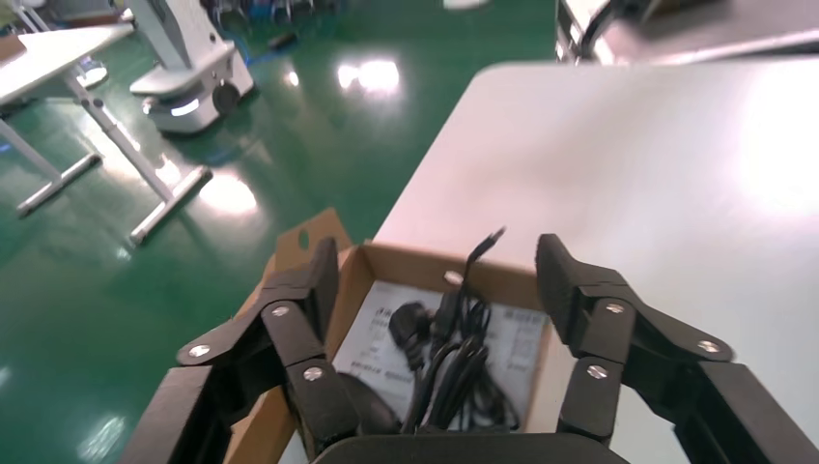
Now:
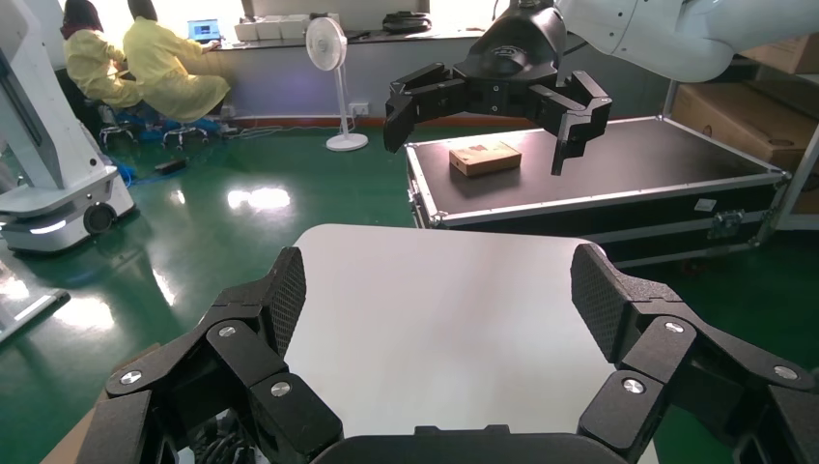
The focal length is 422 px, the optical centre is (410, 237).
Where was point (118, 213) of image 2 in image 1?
[241, 92]
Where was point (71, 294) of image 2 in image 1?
[213, 172]
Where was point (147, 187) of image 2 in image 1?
[263, 65]
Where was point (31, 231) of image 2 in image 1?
[172, 112]
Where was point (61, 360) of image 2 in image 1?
[214, 232]
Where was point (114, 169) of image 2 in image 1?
[232, 46]
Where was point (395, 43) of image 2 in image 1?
out of view
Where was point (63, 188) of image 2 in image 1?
[191, 68]
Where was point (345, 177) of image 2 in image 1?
[466, 40]
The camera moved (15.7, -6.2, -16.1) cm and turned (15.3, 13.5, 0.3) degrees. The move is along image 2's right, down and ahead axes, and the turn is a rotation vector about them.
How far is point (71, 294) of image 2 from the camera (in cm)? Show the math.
Match in image 1: (213, 172)
Lens distortion: small
Without the rotation = (213, 172) rotated by (-15.3, -13.5, -0.3) degrees = (75, 286)
Parallax in y = 286 - 294 = -8 px, too small to triangulate
Depth by eye ≈ 187.7 cm
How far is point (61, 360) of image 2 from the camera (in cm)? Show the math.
Match in image 1: (214, 232)
Lens distortion: small
Without the rotation = (214, 232) rotated by (-15.3, -13.5, -0.3) degrees = (64, 358)
Parallax in x = 64 - 61 = 3 px, too small to triangulate
Depth by eye ≈ 156.8 cm
